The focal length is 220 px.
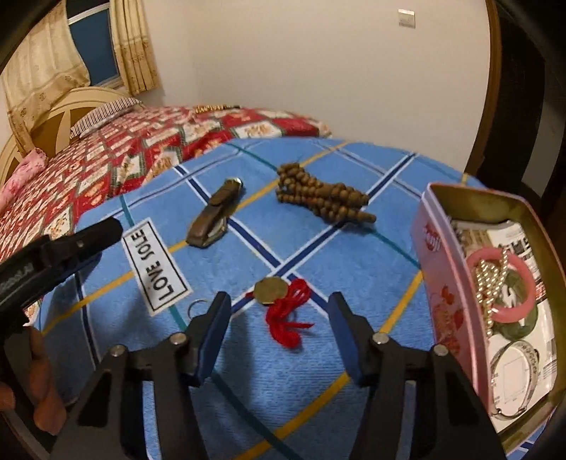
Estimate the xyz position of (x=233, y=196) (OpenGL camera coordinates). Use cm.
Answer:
(-3.9, 4.2, -19.6)

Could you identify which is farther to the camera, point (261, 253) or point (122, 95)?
point (122, 95)

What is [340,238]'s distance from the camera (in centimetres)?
16.7

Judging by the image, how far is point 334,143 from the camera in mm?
256

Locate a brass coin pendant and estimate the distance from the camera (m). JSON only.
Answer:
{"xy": [270, 289], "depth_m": 0.140}

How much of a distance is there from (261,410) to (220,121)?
0.458m

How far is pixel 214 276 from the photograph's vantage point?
15.3 centimetres

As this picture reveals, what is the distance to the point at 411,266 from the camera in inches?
5.66

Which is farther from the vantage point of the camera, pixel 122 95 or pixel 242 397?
pixel 122 95

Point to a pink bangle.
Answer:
(502, 289)

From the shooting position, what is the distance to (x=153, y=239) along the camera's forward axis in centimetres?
17.5

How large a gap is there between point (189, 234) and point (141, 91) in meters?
2.146

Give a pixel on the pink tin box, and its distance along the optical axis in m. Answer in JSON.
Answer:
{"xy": [442, 283], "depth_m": 0.108}

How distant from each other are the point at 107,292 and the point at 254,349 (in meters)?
0.131

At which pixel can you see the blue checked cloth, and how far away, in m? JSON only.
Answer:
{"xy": [353, 255], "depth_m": 0.155}

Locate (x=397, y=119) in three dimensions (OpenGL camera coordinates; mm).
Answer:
(659, 668, -908)

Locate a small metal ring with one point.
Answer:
(196, 305)

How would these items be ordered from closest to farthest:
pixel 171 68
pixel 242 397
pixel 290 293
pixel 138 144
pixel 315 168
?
pixel 242 397, pixel 290 293, pixel 315 168, pixel 138 144, pixel 171 68

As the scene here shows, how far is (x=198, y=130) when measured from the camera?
36.0 centimetres

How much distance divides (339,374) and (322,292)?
0.181ft

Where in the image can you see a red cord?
[275, 316]

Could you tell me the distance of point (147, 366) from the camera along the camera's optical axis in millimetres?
61

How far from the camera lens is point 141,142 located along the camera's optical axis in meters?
0.373
